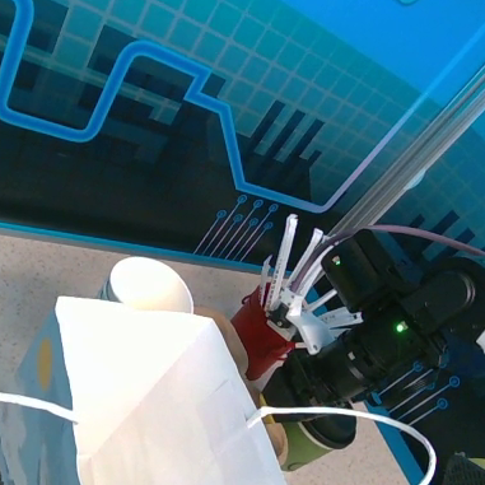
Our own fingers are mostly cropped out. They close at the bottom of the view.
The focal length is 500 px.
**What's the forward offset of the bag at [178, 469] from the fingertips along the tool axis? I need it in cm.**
19.0

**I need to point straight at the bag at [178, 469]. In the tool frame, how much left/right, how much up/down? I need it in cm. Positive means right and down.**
-3.0, 19.2

